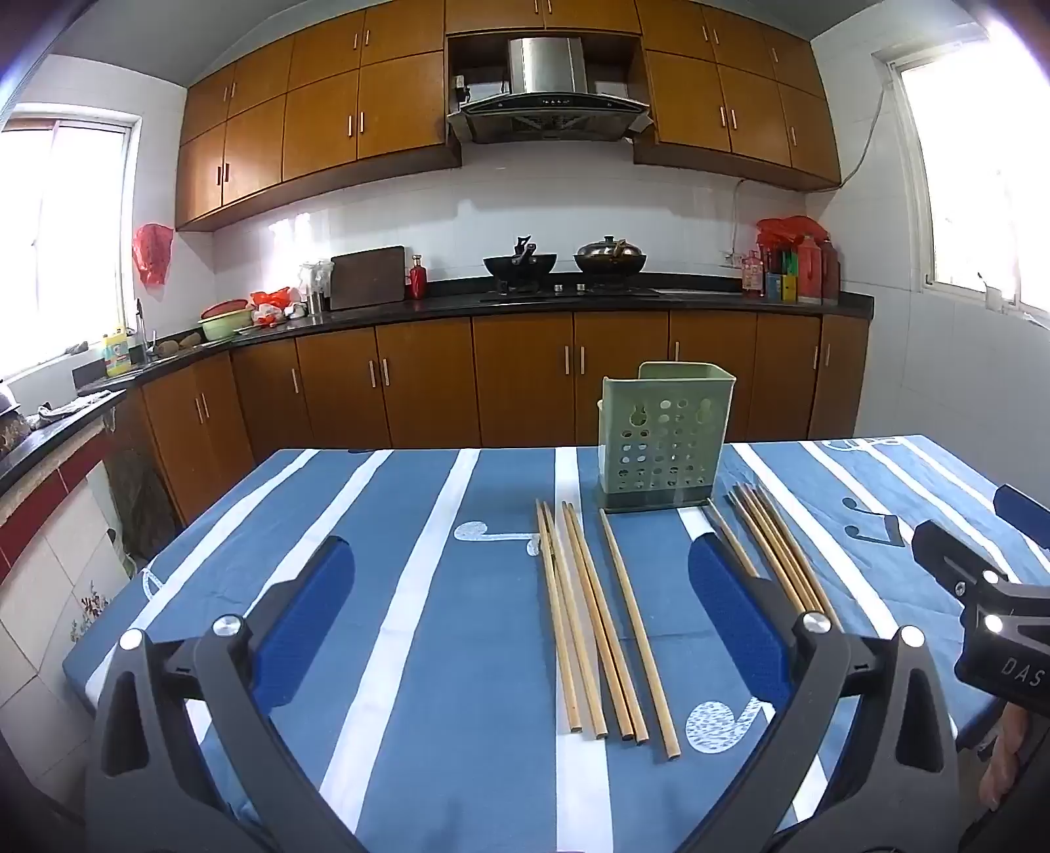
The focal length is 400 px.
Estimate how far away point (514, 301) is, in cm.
149.2
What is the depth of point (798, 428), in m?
1.617
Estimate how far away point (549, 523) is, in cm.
38.9
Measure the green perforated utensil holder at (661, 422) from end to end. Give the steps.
Real size ≈ 15.6 cm
Edges: (667, 362), (667, 507)
Size in pixels = 507 - 362 = 145 px
